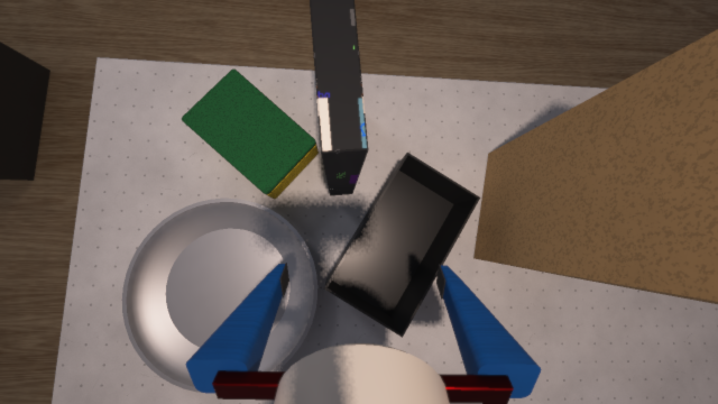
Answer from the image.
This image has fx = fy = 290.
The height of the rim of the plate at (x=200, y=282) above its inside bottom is 0.6 inches.
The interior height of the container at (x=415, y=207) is 2.0 inches.
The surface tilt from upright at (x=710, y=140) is 0 deg.
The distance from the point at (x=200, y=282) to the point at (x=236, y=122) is 5.9 inches.
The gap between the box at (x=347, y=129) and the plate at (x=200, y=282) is 1.8 inches.
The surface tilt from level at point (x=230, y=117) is 0 deg.
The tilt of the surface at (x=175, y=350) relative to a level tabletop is 25 deg.
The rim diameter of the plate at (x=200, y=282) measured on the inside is 6.3 inches.
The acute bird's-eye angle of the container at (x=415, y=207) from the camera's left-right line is 58 deg.
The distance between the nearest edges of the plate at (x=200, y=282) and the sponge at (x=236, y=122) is 0.4 inches.
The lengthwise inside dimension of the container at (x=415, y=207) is 5.0 inches.
